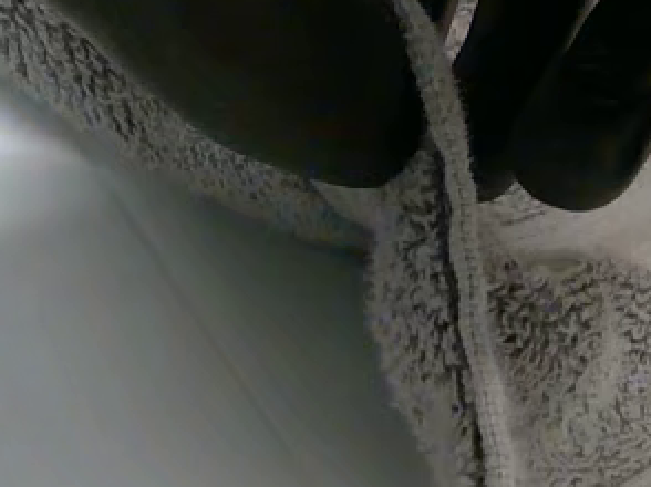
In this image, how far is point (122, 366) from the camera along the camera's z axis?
140 mm

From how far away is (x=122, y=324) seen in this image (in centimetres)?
14.4

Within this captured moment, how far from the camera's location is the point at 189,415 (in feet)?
0.462

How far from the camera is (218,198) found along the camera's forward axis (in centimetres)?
16.5

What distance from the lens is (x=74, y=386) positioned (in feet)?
0.441

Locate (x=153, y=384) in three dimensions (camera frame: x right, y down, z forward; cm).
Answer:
(-2.6, 2.2, 14.1)

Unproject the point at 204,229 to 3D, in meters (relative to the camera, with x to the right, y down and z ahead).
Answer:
(-0.021, -0.002, 0.162)

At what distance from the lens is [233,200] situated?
0.543ft

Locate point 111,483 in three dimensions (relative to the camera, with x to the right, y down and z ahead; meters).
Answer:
(-0.030, 0.034, 0.129)

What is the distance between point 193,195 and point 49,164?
0.025 meters

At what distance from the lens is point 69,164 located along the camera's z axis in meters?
0.157

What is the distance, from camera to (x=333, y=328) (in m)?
0.166

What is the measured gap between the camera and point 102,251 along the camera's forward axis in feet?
0.491

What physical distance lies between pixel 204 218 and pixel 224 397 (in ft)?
0.115
